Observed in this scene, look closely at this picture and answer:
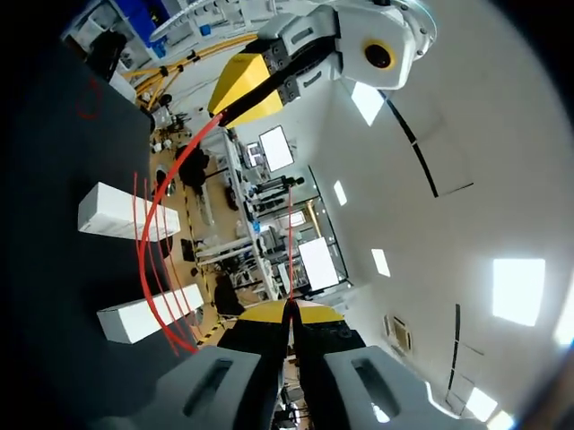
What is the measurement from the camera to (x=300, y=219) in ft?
19.115

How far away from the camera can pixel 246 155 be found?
243.5 cm

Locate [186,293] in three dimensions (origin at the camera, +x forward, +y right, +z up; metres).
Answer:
(0.388, -0.261, -0.183)

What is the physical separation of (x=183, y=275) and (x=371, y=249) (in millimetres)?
3573

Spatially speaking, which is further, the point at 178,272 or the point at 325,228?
the point at 325,228

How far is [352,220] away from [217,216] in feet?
10.247

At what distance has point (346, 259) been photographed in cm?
584.2

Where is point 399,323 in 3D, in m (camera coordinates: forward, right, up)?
(2.944, 2.181, -2.119)

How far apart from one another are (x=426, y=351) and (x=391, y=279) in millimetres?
1623

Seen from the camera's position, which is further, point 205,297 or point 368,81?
point 205,297

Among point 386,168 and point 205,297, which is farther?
point 386,168

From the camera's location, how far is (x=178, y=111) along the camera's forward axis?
207.1 centimetres

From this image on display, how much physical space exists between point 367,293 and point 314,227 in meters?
2.548

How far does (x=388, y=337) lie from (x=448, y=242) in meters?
3.480

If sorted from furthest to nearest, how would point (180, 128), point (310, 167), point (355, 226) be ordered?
point (310, 167)
point (355, 226)
point (180, 128)

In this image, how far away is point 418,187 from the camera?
5.826 ft

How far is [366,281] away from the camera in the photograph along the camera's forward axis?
4.674 meters

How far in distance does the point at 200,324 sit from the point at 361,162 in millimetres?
3293

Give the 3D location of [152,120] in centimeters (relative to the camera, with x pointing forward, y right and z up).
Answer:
(118.6, -126.9, 89.8)

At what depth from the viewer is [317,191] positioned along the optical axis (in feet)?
19.508

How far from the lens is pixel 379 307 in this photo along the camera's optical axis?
4013 millimetres

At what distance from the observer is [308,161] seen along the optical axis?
5.956m

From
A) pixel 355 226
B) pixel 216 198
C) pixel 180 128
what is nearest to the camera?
pixel 180 128
